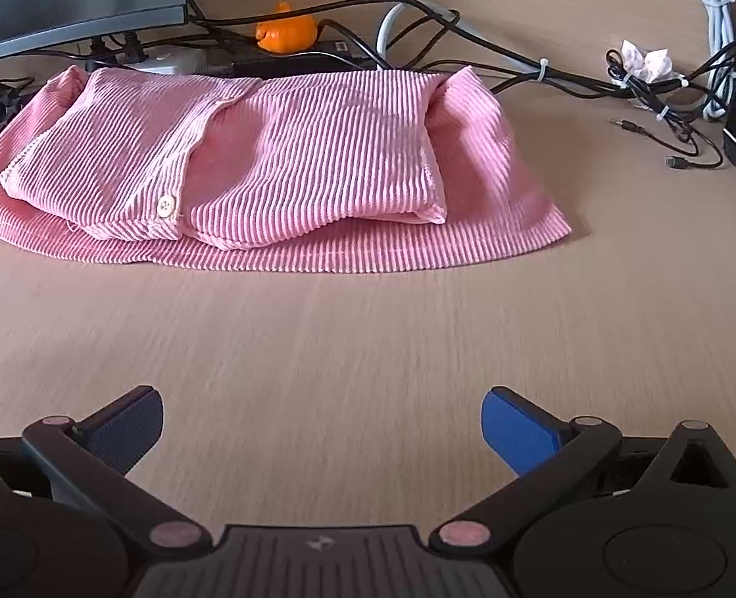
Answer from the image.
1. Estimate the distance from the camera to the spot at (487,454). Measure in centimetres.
17.8cm
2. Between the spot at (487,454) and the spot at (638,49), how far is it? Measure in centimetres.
43.9cm
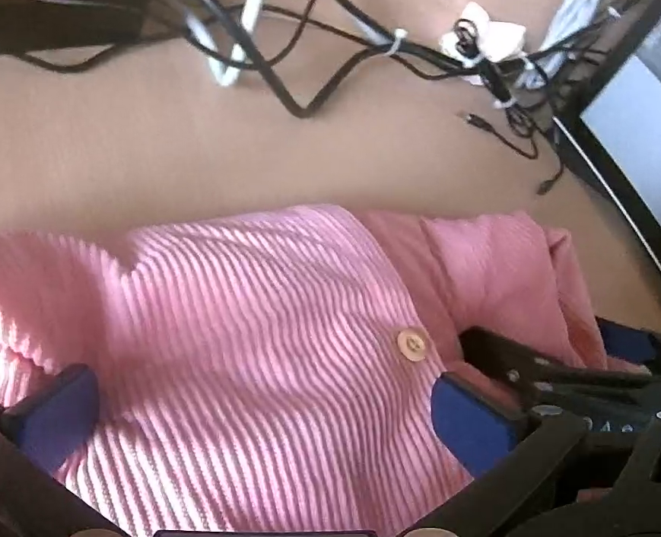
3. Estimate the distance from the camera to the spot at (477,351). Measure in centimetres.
23.4cm
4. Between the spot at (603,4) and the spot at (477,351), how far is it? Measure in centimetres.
39.2cm
